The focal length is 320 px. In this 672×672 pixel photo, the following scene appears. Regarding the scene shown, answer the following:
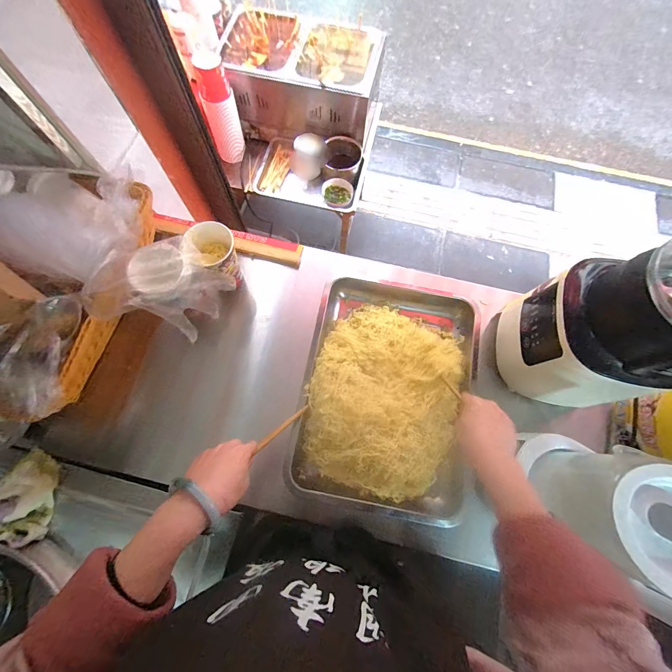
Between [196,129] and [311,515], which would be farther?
[196,129]

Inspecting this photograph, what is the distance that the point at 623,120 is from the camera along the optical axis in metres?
1.950

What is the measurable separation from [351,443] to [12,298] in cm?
50.3

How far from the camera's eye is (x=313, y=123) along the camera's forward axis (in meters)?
1.122

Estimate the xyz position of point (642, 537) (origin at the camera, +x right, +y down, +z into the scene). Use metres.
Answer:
(0.312, 0.205, 0.321)

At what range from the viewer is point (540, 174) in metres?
1.781

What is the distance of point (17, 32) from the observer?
1.466ft

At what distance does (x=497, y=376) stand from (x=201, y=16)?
1340 millimetres

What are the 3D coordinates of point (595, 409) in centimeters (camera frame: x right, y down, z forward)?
(47.0, 13.3, 57.2)

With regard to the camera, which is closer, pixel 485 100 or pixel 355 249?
pixel 355 249

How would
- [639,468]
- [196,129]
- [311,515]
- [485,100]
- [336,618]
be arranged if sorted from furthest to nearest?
1. [485,100]
2. [196,129]
3. [311,515]
4. [639,468]
5. [336,618]

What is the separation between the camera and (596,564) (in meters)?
0.289

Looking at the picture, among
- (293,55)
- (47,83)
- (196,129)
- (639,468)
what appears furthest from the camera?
(293,55)

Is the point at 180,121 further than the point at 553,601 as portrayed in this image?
Yes

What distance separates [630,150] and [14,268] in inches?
109.59

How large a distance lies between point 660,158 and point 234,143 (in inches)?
92.95

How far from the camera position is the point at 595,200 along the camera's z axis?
5.580 ft

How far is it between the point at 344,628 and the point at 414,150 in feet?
6.469

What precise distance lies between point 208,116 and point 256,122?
17.8cm

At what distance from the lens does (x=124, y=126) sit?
2.047 feet

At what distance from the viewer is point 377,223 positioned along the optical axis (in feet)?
5.443

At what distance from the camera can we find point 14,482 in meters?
0.493

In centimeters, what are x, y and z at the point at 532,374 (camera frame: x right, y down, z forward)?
(33.1, 6.4, 53.1)
